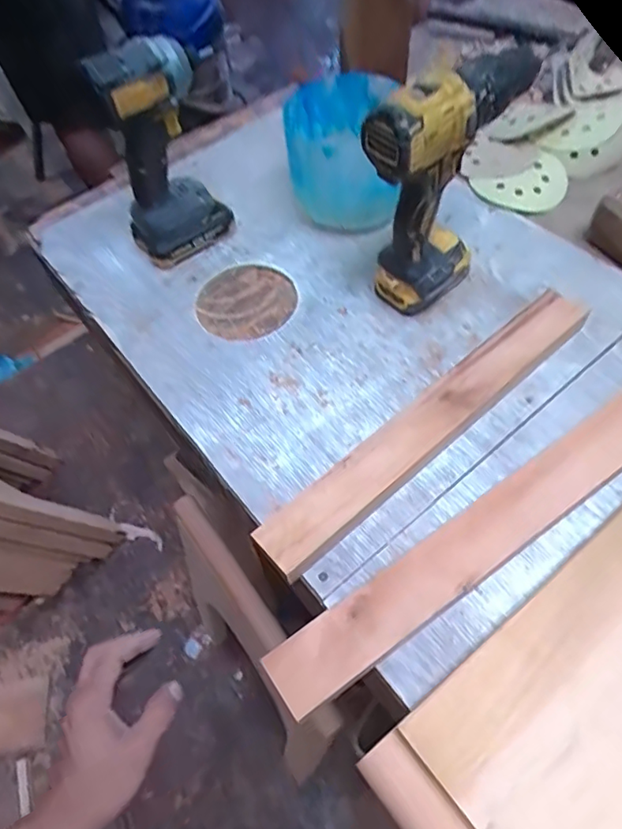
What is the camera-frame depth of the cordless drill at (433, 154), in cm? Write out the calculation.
Opposite edges: (499, 51), (404, 314)
Real size across the view ≈ 27.4 cm
Size in pixels = √((499 − 404)² + (314 − 51)²) = 280 px
Focal length ≈ 570 px
Depth = focal length × real size ÷ size in pixels = 570 × 27.4 ÷ 280 = 55.8 cm
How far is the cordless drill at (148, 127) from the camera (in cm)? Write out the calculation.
Opposite edges: (131, 37), (197, 253)
Real size across the view ≈ 24.3 cm
Size in pixels = √((197 − 131)² + (253 − 37)²) = 226 px
Depth = focal length × real size ÷ size in pixels = 570 × 24.3 ÷ 226 = 61.3 cm
